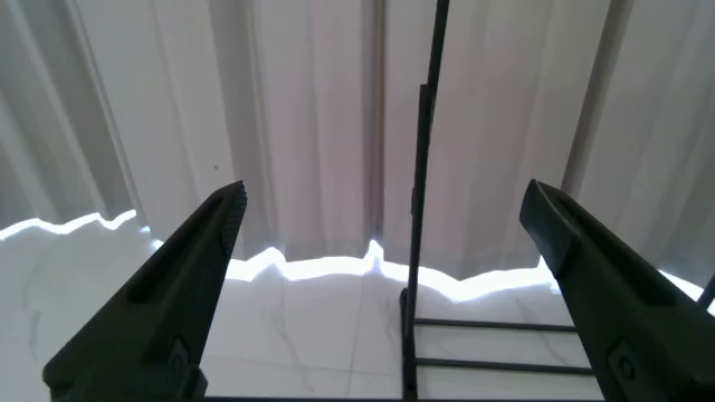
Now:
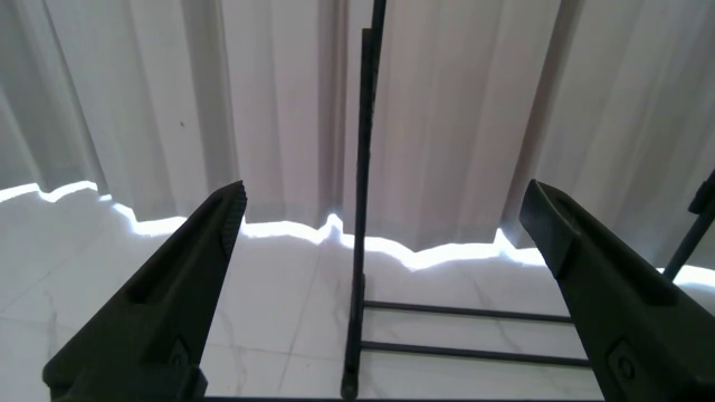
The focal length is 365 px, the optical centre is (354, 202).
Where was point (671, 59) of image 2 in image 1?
[703, 79]
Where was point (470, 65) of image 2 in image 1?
[506, 94]
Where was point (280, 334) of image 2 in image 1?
[340, 353]
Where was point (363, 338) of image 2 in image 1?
[417, 355]
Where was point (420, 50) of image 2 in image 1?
[458, 83]
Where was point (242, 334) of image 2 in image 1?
[305, 354]
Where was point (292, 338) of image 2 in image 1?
[351, 356]
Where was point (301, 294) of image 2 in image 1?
[353, 313]
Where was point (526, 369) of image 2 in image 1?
[573, 379]
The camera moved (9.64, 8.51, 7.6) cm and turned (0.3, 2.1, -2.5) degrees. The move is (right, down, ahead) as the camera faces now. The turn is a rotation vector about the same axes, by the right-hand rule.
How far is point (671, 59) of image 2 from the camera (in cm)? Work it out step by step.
Match in image 1: (703, 79)
Lens distortion: small
Without the rotation = (703, 79) rotated by (-0.3, -2.1, 2.5) degrees = (682, 100)
Parallax in y = 100 − 59 = 41 px
Pixels from centre = 100 − 202 = -102 px
Depth = (focal length × move down − pixels from centre × move ahead) / parallax = (365 × 8.51 − (-102) × 7.6) / 41 = (3106.15 − (-775.2)) / 41 = 3881.35 / 41 = 94.7 cm
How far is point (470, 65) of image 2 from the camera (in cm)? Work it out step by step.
Match in image 1: (506, 94)
Lens distortion: small
Without the rotation = (506, 94) rotated by (-0.3, -2.1, 2.5) degrees = (495, 104)
Parallax in y = 104 − 65 = 39 px
Pixels from centre = 104 − 202 = -98 px
Depth = (focal length × move down − pixels from centre × move ahead) / parallax = (365 × 8.51 − (-98) × 7.6) / 39 = (3106.15 − (-744.8)) / 39 = 3850.95 / 39 = 98.7 cm
